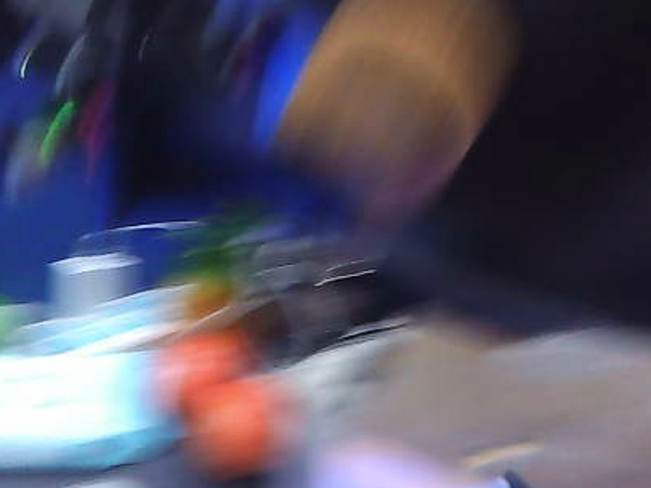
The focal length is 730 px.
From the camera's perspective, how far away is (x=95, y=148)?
233mm

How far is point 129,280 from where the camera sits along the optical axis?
90.3 cm

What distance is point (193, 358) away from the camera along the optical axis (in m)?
0.67

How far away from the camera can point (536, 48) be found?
53.6cm

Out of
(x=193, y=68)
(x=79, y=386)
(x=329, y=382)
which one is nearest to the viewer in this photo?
(x=193, y=68)

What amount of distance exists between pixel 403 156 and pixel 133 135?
0.303 ft

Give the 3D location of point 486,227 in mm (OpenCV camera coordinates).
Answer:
(130, -14, 600)

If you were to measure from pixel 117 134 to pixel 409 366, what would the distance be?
0.50 m

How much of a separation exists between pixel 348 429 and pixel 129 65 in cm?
55.0

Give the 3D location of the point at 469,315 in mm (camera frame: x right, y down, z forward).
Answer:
(121, 60, 633)

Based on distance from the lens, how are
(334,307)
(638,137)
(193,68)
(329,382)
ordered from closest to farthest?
(193,68) → (638,137) → (329,382) → (334,307)

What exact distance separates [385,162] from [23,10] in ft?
0.46

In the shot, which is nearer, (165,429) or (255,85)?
(255,85)

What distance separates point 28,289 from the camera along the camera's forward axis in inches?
31.81

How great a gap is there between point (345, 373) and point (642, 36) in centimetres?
43.0

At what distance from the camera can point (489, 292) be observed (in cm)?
61.2

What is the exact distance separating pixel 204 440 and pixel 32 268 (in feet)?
1.08

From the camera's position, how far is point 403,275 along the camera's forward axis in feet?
2.21

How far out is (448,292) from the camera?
64.2 centimetres

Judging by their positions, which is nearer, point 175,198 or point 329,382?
point 175,198

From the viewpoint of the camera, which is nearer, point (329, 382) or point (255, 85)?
point (255, 85)

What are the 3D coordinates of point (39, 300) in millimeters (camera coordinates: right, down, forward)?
(-326, 65, 821)

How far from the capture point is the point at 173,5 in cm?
24.4
